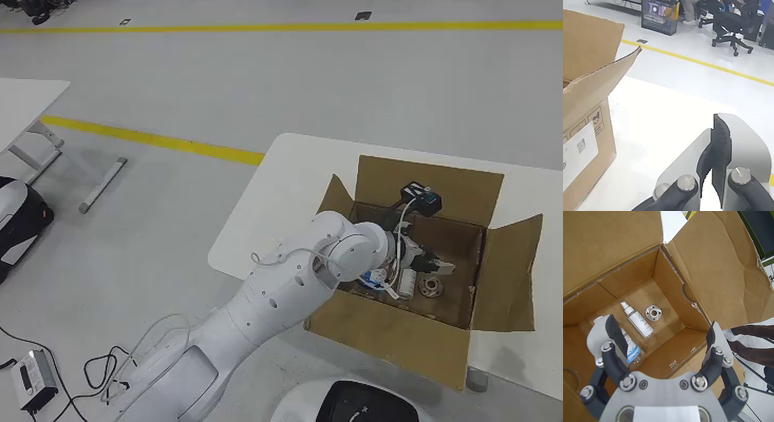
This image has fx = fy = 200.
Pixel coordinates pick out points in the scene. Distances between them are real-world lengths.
Next, the distance between the spot at [748, 78] and the spot at [732, 35].
Answer:
92.8 cm
I want to know how far the spot at [621, 25] is from the spot at [720, 132].
Answer:
29.4 cm
Could you estimate how far the spot at [720, 132] is from the camera?
Answer:
10.8 cm
How far does the spot at [727, 144] lie from the point of view of this shot?
Answer:
9.9 cm
Estimate how far the spot at [727, 144] lies from the spot at [662, 54] in the physical scene.
Answer:
249.1 cm
The spot at [662, 54] and the spot at [621, 25]: which of them is farther from the lens?
Answer:
The spot at [662, 54]
How far back from the lens is the spot at [665, 199]?
Answer:
7.7 cm
Depth reading at the spot at [748, 78]?
Answer:
225.5 cm
